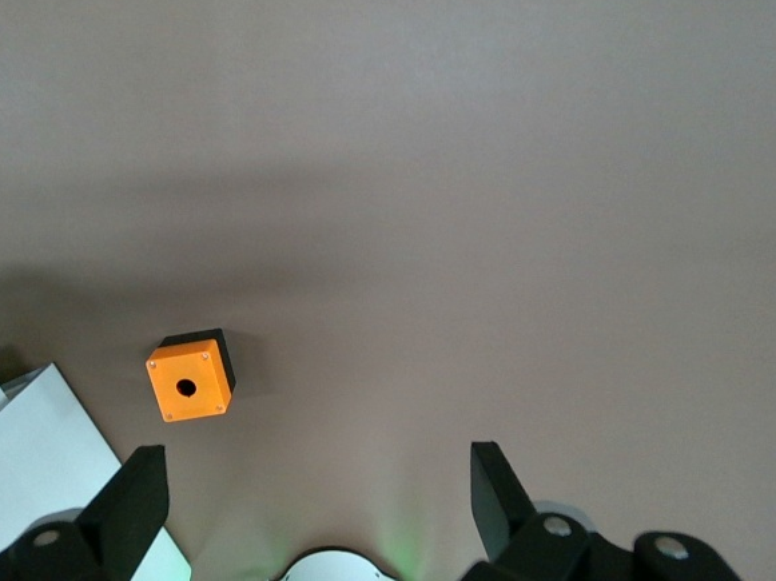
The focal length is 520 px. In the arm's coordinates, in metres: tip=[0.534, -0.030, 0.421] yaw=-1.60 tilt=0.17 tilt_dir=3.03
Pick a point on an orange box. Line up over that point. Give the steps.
Orange box: at (191, 373)
Spot straight below the gripper: (344, 209)
Gap right in the image ~ -0.168 m
Gap up in the image ~ -0.167 m
Image right, in the arm's axes = (cos(yaw), sin(yaw)) = (cos(-1.60), sin(-1.60)) = (-0.029, -1.000)
Image up, in the arm's axes = (-sin(yaw), cos(yaw)) = (1.000, -0.029)
Move = gap right * image right + gap up * image up = -0.168 * (-0.029, -1.000) + (-0.167) * (1.000, -0.029) = (-0.162, 0.173) m
New position = tip + move = (0.534, -0.030) + (-0.162, 0.173) = (0.372, 0.143) m
Distance to move = sqrt((-0.162)**2 + 0.173**2) = 0.237 m
Lined up before moving (within 0.02 m)? 0.237 >= 0.02, so no
